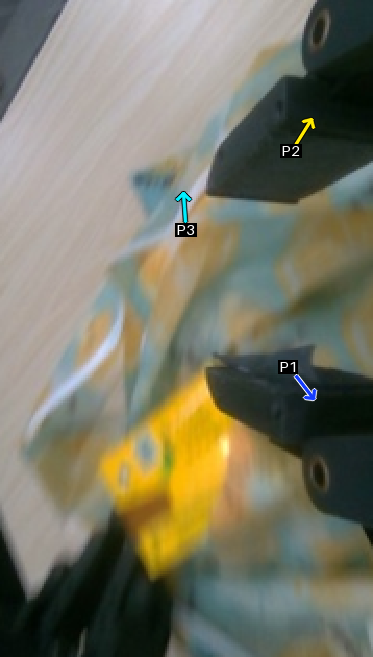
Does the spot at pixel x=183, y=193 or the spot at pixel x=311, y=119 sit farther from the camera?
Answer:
the spot at pixel x=183, y=193
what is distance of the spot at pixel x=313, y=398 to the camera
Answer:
0.070 m
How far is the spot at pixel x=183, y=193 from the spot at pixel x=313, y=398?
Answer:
0.212 m
